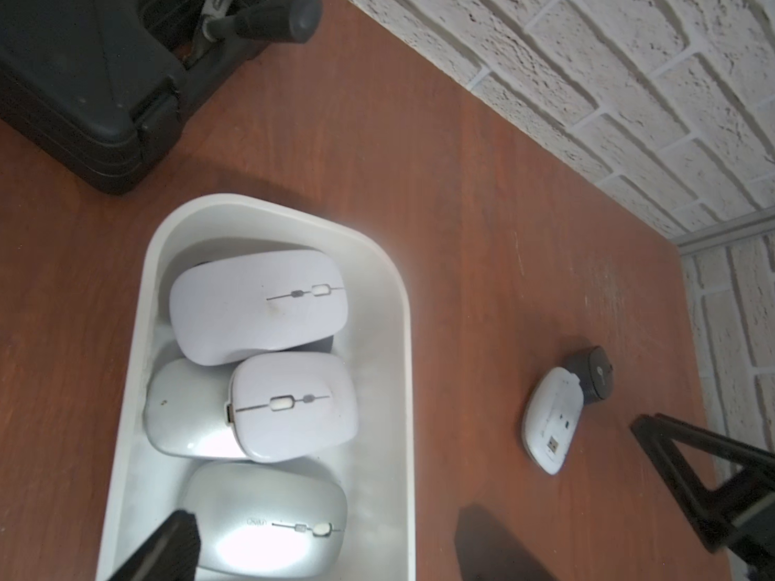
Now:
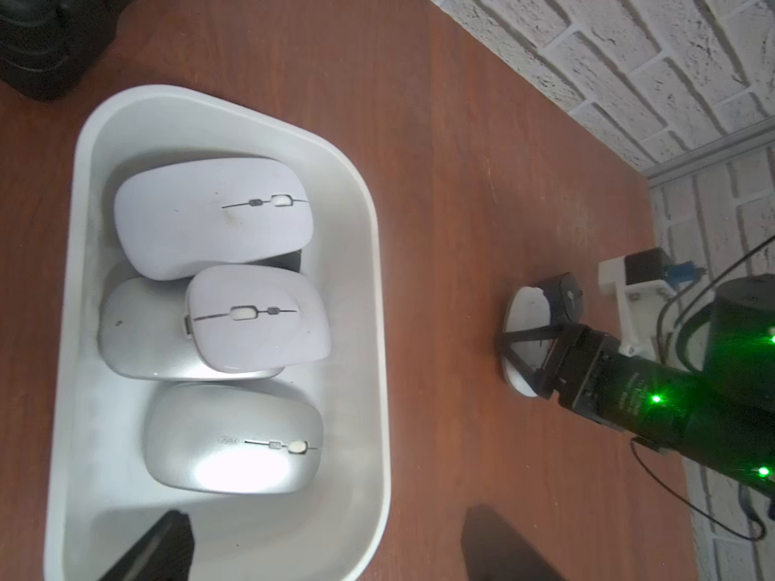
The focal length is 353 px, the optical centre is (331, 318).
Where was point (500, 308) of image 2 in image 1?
[527, 383]
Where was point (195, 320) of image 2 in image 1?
[237, 411]
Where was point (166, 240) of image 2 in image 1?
[214, 330]
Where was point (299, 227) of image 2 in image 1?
[335, 313]
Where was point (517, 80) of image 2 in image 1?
[544, 155]
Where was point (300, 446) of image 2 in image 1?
[324, 528]
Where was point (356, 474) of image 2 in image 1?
[379, 564]
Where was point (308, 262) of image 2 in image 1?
[340, 340]
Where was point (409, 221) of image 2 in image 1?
[437, 295]
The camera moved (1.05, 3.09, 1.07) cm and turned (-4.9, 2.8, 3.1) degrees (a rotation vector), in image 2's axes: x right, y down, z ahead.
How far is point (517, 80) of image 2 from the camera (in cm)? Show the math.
Same point in image 1: (544, 155)
Lens distortion: small, but non-square pixels can throw off triangulation
Estimated depth ≈ 48.5 cm
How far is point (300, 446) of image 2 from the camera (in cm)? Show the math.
Same point in image 1: (324, 528)
Lens distortion: small, but non-square pixels can throw off triangulation
Estimated depth ≈ 22.7 cm
